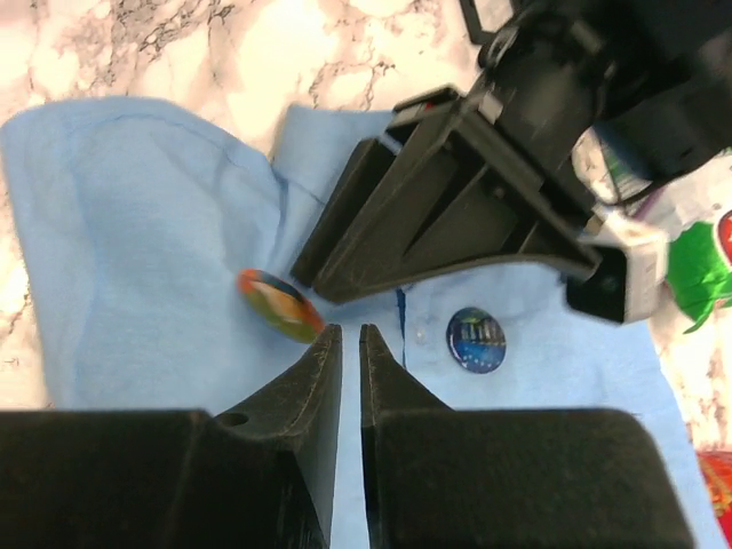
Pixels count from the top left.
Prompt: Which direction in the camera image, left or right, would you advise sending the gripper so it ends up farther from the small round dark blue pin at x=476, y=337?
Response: Left.

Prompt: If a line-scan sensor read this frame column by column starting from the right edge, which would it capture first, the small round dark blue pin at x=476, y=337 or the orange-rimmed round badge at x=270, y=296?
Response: The small round dark blue pin.

